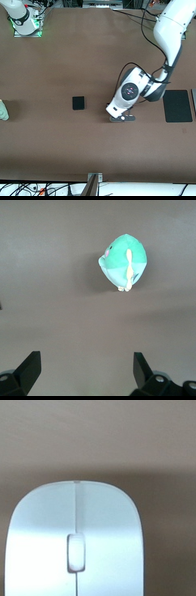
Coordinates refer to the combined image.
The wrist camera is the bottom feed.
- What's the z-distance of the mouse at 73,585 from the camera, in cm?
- Looks like 12.9 cm.
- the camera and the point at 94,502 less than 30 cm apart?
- Yes.
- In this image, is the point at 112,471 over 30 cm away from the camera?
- No.
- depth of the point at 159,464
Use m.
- About 0.201 m.
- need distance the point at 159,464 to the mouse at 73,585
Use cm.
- Straight line: 10.4 cm.
